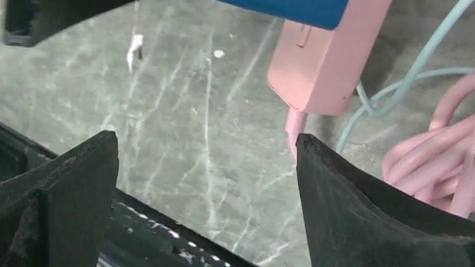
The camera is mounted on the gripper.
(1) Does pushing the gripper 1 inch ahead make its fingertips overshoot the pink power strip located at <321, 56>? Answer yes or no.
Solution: no
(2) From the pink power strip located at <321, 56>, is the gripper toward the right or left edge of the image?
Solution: left
